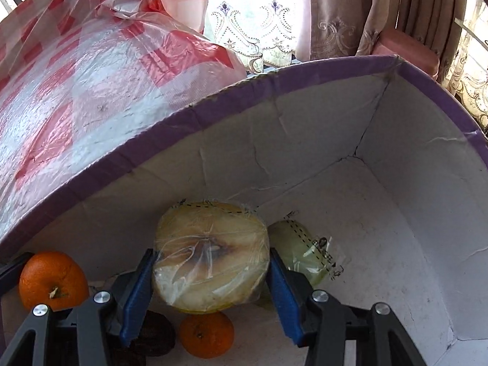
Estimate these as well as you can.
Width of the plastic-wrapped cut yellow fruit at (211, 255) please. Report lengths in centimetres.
The plastic-wrapped cut yellow fruit at (211, 255): about 5.5 cm.

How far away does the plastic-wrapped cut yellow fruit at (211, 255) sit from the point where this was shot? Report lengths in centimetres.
About 10.5 cm.

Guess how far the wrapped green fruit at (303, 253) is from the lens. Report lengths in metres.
It's roughly 0.121 m from the lens.

